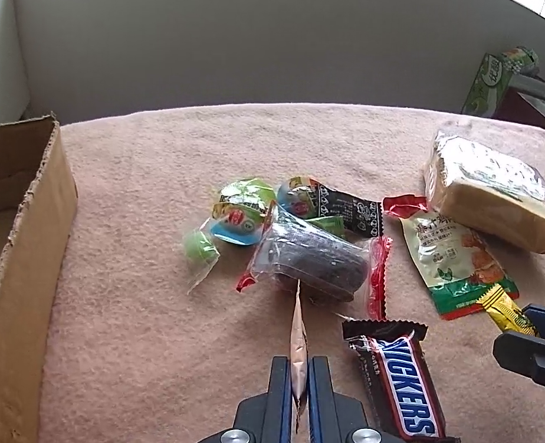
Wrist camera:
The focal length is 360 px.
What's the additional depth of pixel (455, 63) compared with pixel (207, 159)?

21.3 in.

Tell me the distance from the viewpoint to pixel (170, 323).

6.7 in.

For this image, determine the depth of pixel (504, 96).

30.5 in.

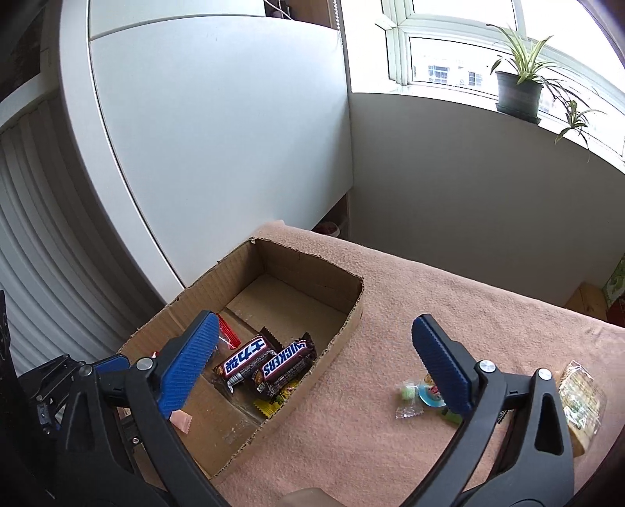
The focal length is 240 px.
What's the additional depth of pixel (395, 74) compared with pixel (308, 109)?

20.5 in.

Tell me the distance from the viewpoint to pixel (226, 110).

12.0 in.

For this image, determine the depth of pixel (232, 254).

11.2 in.

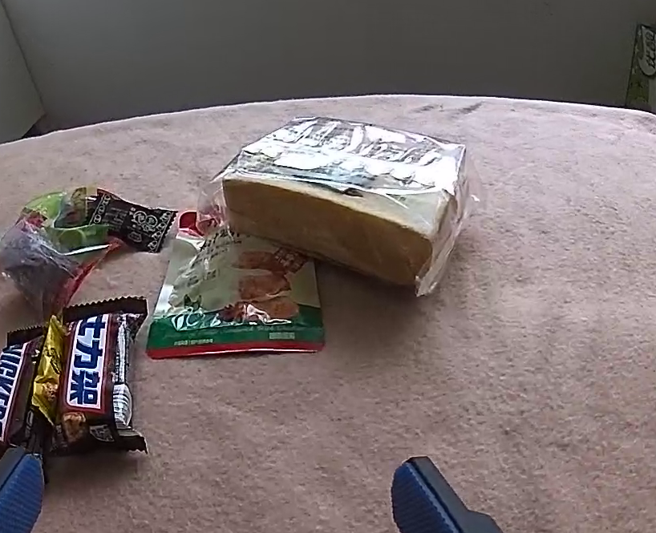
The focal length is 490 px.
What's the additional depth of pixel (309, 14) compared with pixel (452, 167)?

19.5 in.

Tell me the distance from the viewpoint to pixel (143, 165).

12.8 in.

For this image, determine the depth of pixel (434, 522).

3.5 in.

